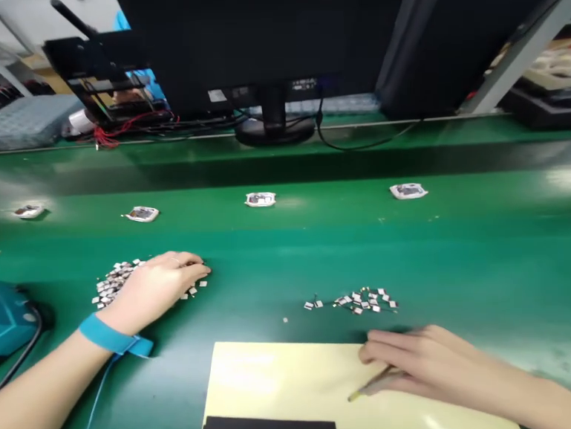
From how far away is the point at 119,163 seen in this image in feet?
2.27

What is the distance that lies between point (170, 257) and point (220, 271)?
0.07 m

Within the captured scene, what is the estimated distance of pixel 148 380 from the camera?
0.20m

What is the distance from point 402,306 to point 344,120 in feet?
1.92

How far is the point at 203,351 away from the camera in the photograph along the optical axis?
8.77 inches

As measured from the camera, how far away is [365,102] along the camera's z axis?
65.9cm

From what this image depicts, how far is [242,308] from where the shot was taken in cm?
26.0

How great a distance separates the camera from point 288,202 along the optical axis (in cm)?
42.0

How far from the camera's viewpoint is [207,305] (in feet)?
0.87

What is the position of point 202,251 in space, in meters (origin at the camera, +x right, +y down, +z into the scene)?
(-0.125, 0.073, 0.327)

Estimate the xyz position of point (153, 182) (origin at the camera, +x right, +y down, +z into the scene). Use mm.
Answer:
(-450, -143, 763)

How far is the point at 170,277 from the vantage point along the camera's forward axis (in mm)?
223

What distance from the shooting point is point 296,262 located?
0.997 ft

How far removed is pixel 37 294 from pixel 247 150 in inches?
24.11

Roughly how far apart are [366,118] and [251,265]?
584 millimetres

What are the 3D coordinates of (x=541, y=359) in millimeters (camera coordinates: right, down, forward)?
(247, 188, 228)

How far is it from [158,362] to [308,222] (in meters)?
0.31
